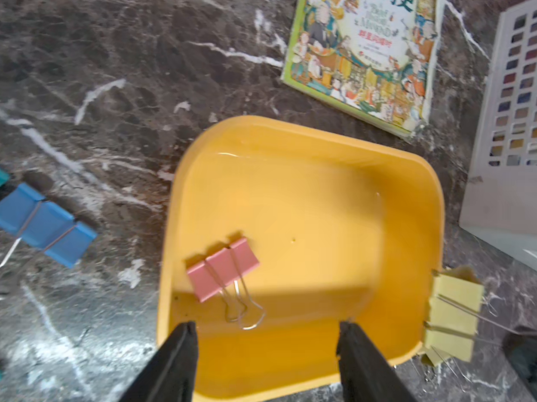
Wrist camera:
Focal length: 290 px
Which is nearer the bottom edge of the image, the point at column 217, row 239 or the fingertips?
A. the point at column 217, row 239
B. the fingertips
B
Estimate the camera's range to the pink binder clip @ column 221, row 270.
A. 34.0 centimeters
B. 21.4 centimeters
B
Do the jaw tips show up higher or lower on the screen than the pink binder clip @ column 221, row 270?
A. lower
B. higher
A
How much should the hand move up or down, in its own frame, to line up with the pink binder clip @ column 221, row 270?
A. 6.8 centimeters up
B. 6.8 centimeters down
B
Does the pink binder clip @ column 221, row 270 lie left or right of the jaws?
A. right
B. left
B
